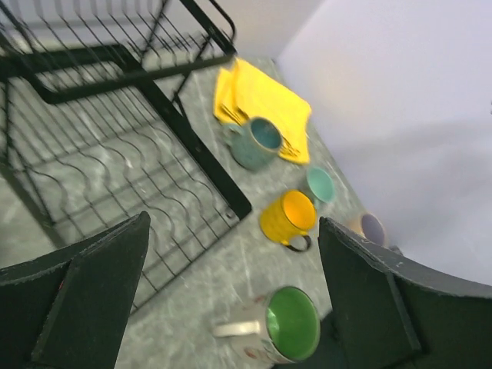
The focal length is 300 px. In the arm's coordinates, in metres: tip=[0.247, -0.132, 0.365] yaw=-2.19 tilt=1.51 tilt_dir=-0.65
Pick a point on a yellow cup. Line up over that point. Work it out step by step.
Yellow cup: pixel (289, 217)
Spot straight below the gripper: (102, 328)
Offset right in the image ≈ 0.262 m
Offset up in the image ≈ 0.210 m
Image right, in the arm's axes = (cos(yaw), sin(yaw)) = (cos(-2.19), sin(-2.19)) = (-0.580, -0.814)
Image up, in the arm's axes = (-sin(yaw), cos(yaw)) = (0.814, -0.580)
Move = offset right × image right + offset up × image up = 0.262 × (-0.580, -0.814) + 0.210 × (0.814, -0.580) = (0.019, -0.335) m
New position = tip + move = (0.247, -0.132) + (0.019, -0.335) = (0.266, -0.467) m
Length of the move = √(0.019² + (-0.335)²) = 0.336 m
Lined up to begin with (within 0.02 m)? 0.336 ≥ 0.02, so no
